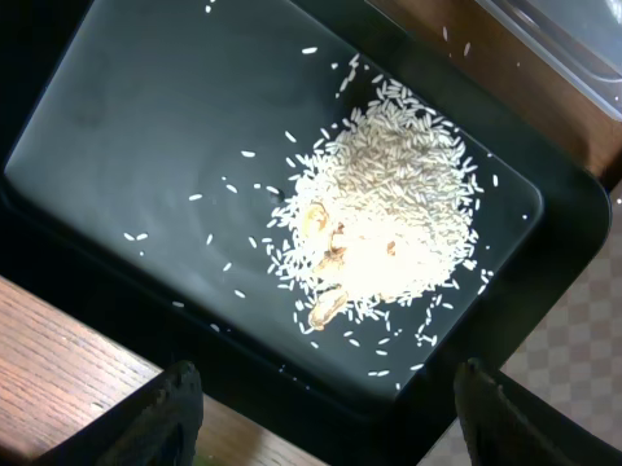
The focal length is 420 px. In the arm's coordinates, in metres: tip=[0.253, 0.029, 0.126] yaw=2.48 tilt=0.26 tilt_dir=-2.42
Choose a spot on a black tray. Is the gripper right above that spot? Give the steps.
Black tray: at (39, 219)
Where the gripper would land: (312, 248)
Error right in the image ≈ -0.143 m
Error up in the image ≈ 0.015 m
Image right, in the arm's axes = (cos(yaw), sin(yaw)) = (cos(2.48), sin(2.48)) = (-0.789, 0.614)
Image up, in the arm's axes = (-sin(yaw), cos(yaw)) = (-0.614, -0.789)
Move = error right × image right + error up × image up = -0.143 × (-0.789, 0.614) + 0.015 × (-0.614, -0.789) = (0.104, -0.100) m
New position = tip + move = (0.253, 0.029) + (0.104, -0.100) = (0.357, -0.071) m
Length of the move = √(0.104² + (-0.100)²) = 0.144 m
Lined up (within 0.02 m)? 0.144 ≥ 0.02, so no
